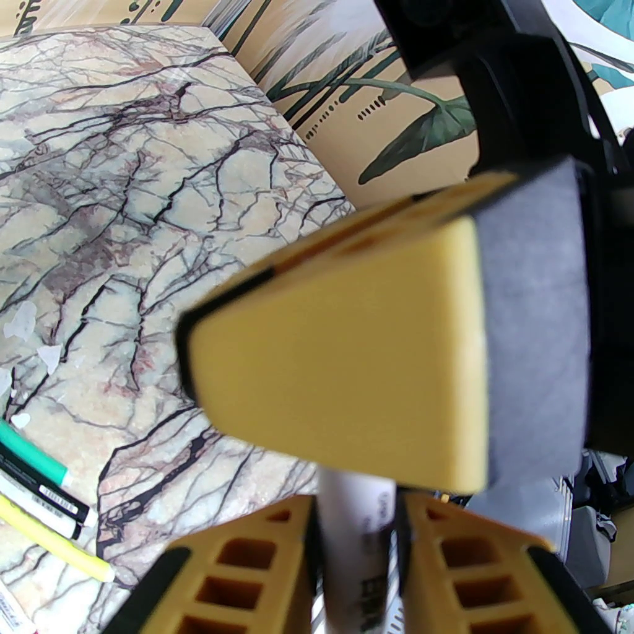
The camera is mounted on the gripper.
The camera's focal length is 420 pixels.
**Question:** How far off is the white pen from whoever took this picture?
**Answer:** 0.073 m.

